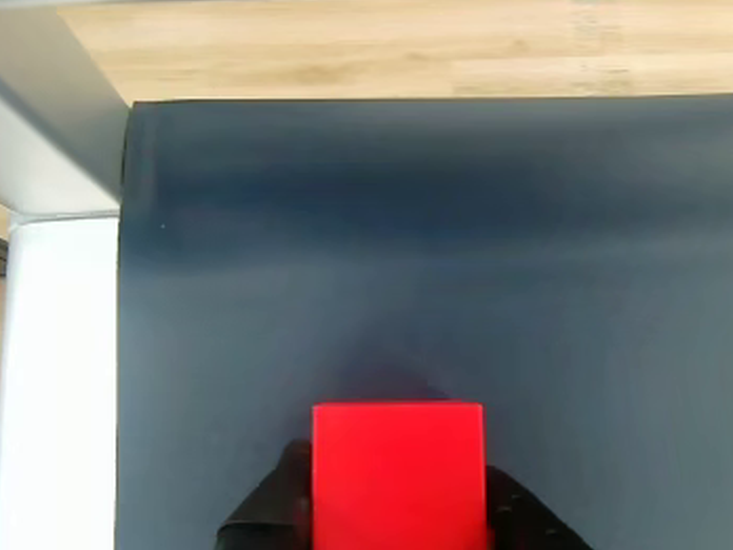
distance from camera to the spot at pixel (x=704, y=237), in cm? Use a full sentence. The z-distance from the camera to the spot at pixel (x=704, y=237) is 22.2 cm.
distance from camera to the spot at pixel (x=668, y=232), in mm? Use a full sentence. The spot at pixel (x=668, y=232) is at a depth of 223 mm.
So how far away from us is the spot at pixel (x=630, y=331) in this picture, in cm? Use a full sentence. The spot at pixel (x=630, y=331) is at a depth of 21.7 cm.
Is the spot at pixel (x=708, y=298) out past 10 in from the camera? No.
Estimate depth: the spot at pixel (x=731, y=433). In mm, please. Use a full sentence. The spot at pixel (x=731, y=433) lies at roughly 209 mm from the camera.
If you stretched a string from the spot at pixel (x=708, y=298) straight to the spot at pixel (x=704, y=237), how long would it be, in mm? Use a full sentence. The segment joining the spot at pixel (x=708, y=298) and the spot at pixel (x=704, y=237) has a length of 15 mm.
